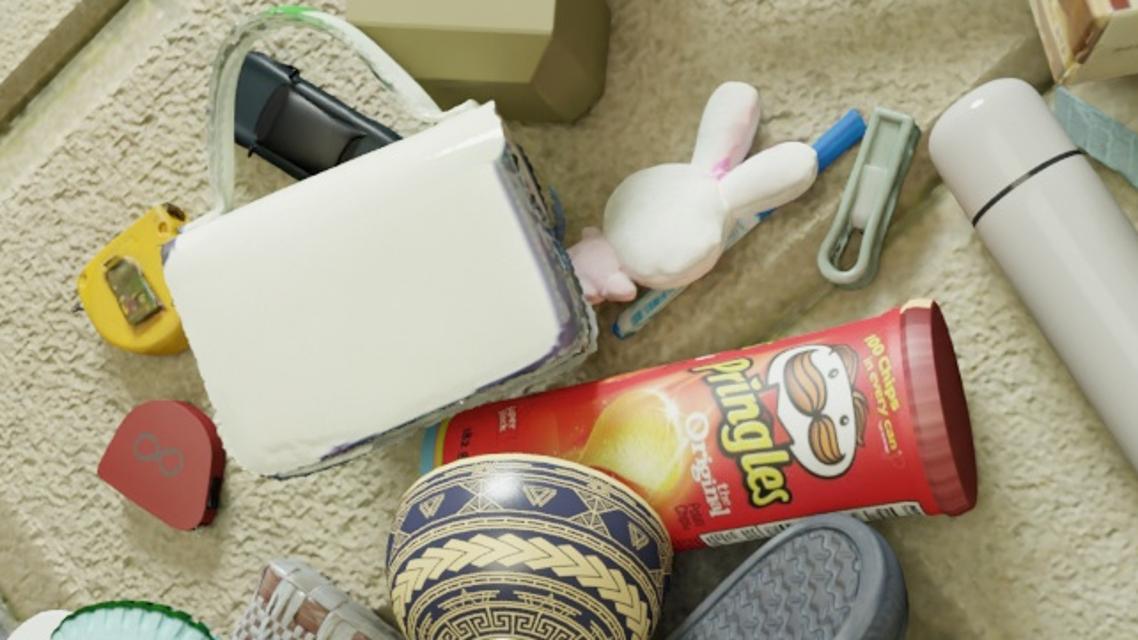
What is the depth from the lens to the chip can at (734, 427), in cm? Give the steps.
Edges: (419, 469), (951, 340)
True size parallel to the image plane ≈ 22.5 cm
Size in pixels = √((951 − 419)² + (469 − 340)²) = 547 px
Focal length ≈ 1630 px
Distance = focal length × true size / size in pixels = 1630 × 22.5 / 547 = 67.0 cm
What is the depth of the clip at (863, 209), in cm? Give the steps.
Edges: (896, 110), (838, 287)
True size parallel to the image plane ≈ 7.8 cm
Size in pixels = √((896 − 838)² + (287 − 110)²) = 186 px
Distance = focal length × true size / size in pixels = 1630 × 7.8 / 186 = 68.4 cm
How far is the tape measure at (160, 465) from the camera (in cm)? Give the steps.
Edges: (113, 434), (219, 501)
True size parallel to the image plane ≈ 6.0 cm
Size in pixels = √((219 − 113)² + (501 − 434)²) = 125 px
Distance = focal length × true size / size in pixels = 1630 × 6.0 / 125 = 78.2 cm
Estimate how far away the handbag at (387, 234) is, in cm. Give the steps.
Edges: (268, 10), (423, 426)
True size parallel to the image plane ≈ 17.6 cm
Size in pixels = √((423 − 268)² + (426 − 10)²) = 444 px
Distance = focal length × true size / size in pixels = 1630 × 17.6 / 444 = 64.6 cm
